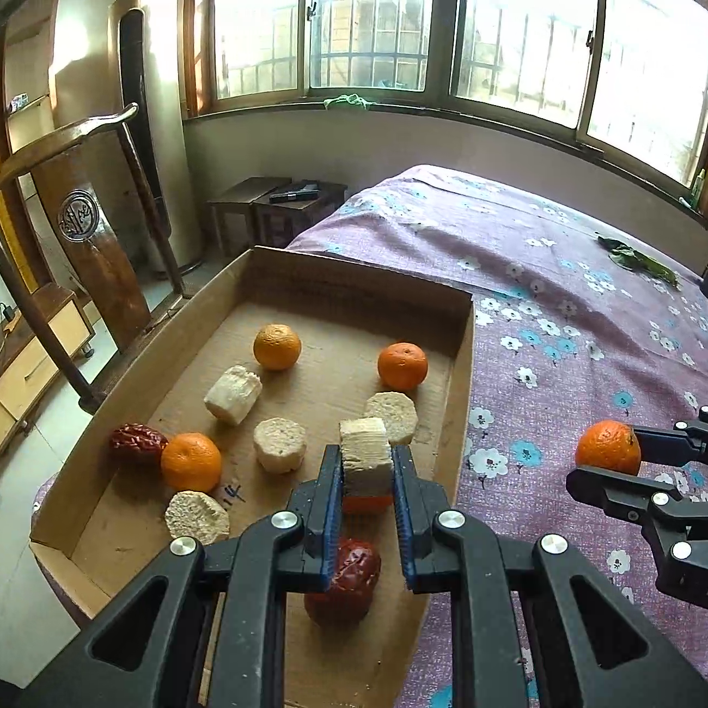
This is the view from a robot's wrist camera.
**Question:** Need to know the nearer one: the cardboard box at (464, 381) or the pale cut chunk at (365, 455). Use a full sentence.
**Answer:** Of the cardboard box at (464, 381) and the pale cut chunk at (365, 455), the one in front from the camera's view is the pale cut chunk.

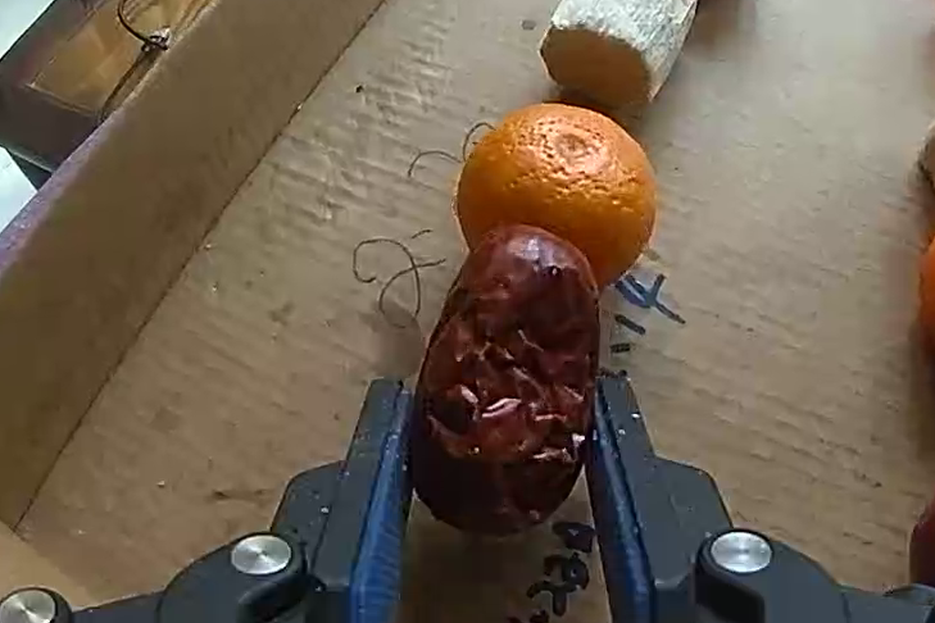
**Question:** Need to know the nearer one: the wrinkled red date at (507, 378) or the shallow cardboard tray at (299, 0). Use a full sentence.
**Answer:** Of the wrinkled red date at (507, 378) and the shallow cardboard tray at (299, 0), the one in front from the camera's view is the wrinkled red date.

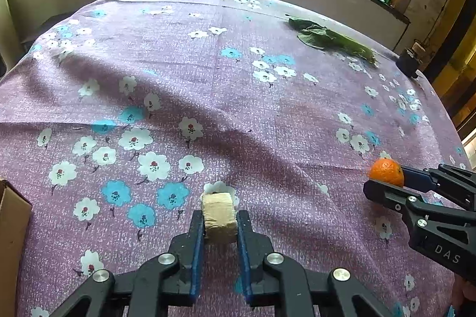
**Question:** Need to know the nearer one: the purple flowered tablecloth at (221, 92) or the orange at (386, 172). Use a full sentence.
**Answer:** Of the purple flowered tablecloth at (221, 92) and the orange at (386, 172), the one in front from the camera's view is the orange.

